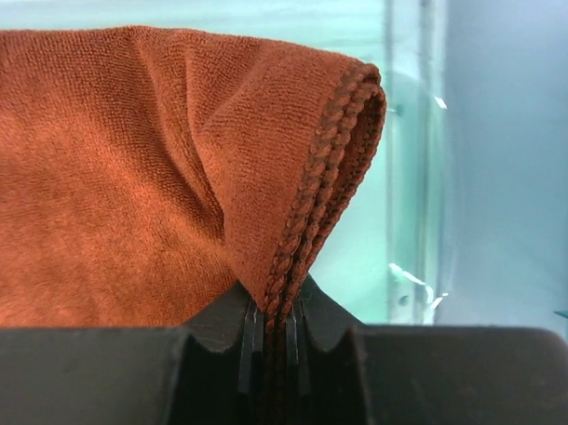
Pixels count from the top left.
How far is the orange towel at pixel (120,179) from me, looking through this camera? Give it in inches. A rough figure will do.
Approximately 6in.
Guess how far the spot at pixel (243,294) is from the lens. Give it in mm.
It's roughly 98mm from the lens.
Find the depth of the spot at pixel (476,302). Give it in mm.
Depth: 242mm.
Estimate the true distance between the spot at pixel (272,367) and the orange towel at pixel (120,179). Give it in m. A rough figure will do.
Around 0.10m, point to point.
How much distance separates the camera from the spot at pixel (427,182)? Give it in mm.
Looks like 243mm.
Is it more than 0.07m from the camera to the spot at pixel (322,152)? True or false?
True
